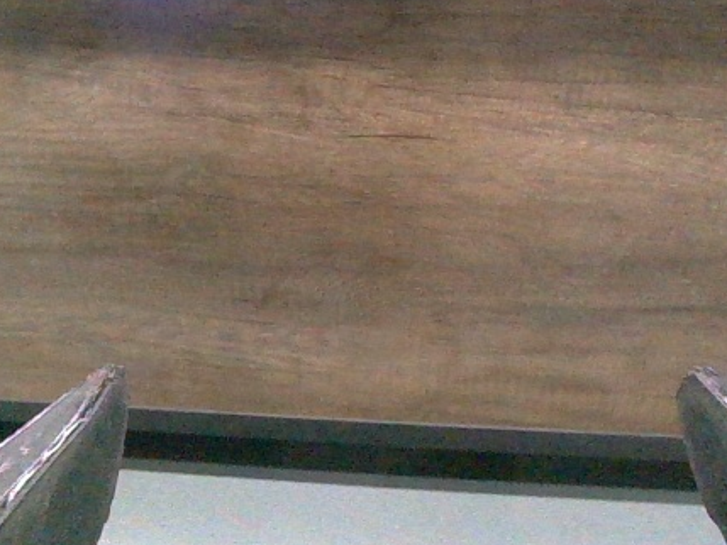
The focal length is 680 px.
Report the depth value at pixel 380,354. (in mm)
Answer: 587mm
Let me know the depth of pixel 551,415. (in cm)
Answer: 62.4cm
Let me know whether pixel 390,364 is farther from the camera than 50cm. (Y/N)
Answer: Y
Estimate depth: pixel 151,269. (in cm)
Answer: 53.9cm
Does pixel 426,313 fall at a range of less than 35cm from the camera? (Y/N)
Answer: N
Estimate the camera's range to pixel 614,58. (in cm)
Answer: 43.5cm
